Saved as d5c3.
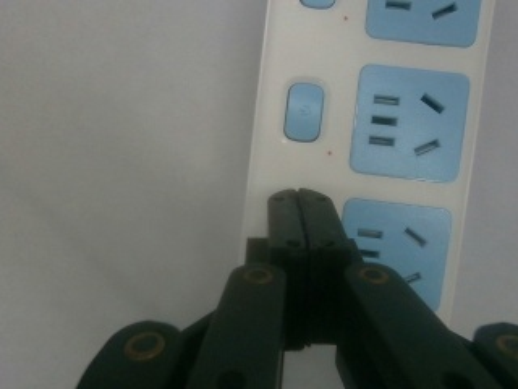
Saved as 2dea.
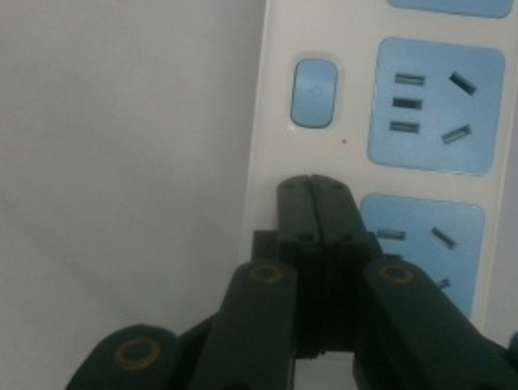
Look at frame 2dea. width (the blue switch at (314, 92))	11 millimetres
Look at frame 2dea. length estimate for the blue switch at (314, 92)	18 millimetres
